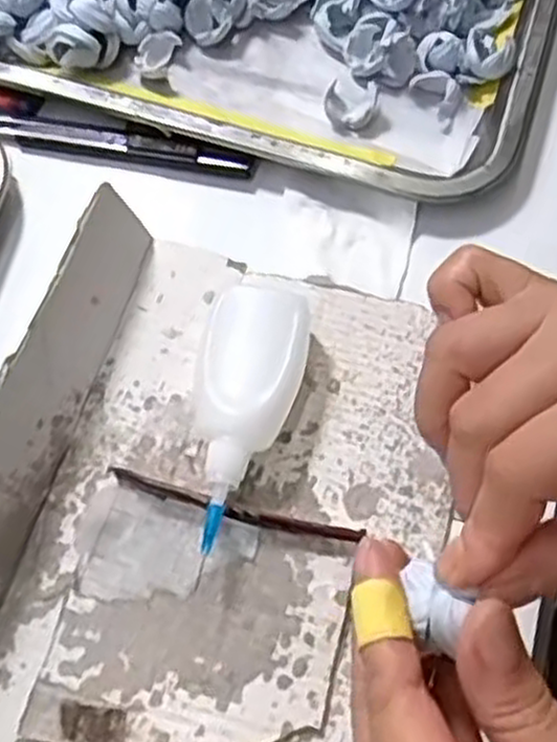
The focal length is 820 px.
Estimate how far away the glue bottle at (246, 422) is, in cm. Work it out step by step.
Edge pixels: (271, 279), (208, 555)
True size ≈ 11.2 cm
Size in pixels = √((271 − 208)² + (555 − 279)²) = 283 px
Distance from the camera = focal length × true size ÷ size in pixels = 820 × 11.2 ÷ 283 = 32.5 cm
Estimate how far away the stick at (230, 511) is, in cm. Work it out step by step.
Edge pixels: (111, 474), (361, 541)
True size ≈ 9.8 cm
Size in pixels = √((361 − 111)² + (541 − 474)²) = 259 px
Distance from the camera = focal length × true size ÷ size in pixels = 820 × 9.8 ÷ 259 = 31.0 cm
